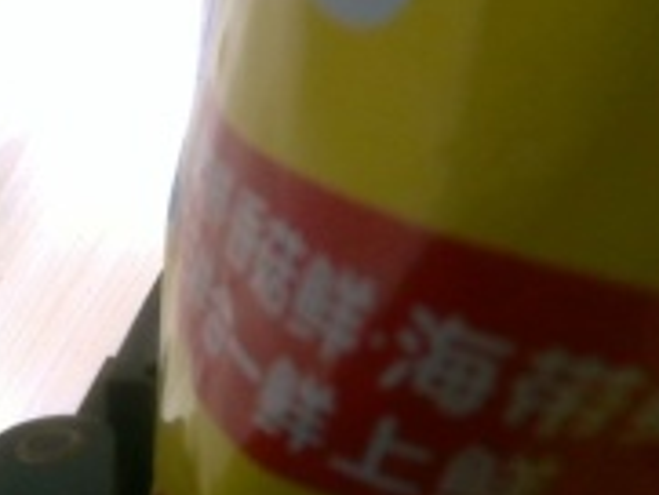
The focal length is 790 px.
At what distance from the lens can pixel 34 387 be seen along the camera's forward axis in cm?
34.5

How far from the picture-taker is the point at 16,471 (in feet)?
0.236

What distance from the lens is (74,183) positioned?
0.318m

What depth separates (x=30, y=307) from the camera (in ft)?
1.058

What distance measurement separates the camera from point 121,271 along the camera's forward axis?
371 millimetres

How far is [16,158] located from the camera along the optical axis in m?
0.272

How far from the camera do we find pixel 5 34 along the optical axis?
8.99 inches
